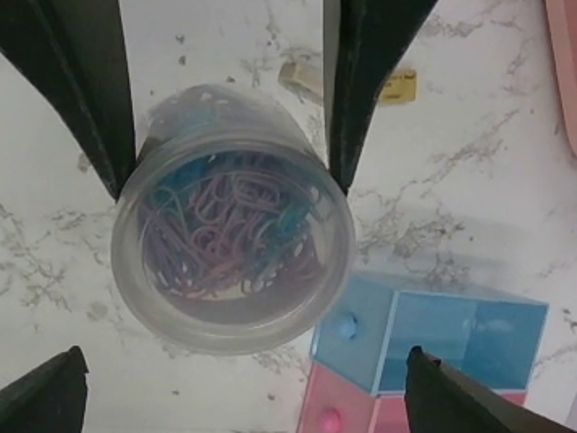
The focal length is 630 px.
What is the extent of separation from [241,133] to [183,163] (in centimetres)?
1.5

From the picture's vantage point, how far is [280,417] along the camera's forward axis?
479 mm

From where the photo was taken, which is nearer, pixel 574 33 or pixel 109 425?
pixel 109 425

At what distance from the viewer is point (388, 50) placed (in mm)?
116

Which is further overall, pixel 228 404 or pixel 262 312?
pixel 228 404

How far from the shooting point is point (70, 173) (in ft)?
1.203

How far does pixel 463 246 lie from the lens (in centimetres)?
54.4

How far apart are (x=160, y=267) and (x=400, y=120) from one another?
356mm

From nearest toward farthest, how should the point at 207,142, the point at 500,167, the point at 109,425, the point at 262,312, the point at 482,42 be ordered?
the point at 207,142 → the point at 262,312 → the point at 109,425 → the point at 482,42 → the point at 500,167

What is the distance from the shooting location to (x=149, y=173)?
145 mm

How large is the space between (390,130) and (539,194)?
0.601ft

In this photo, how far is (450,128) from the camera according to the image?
0.510 meters

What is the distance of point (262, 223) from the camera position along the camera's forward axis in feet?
0.533

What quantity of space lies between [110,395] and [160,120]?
284mm

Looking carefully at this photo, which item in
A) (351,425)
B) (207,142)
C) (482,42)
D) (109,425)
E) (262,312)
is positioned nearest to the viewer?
(207,142)

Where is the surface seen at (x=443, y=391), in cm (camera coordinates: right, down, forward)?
(2.9, 3.3, 11.8)

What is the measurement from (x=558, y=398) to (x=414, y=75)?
15.78 inches

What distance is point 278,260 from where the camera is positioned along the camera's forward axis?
0.547ft

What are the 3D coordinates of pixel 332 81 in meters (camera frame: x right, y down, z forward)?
(0.009, -0.028, 0.138)

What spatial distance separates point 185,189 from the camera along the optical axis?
15.1 centimetres

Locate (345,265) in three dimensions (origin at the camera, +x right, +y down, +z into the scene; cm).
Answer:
(1.4, 1.3, 16.1)

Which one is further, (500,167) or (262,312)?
(500,167)

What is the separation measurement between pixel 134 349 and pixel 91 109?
1.006ft
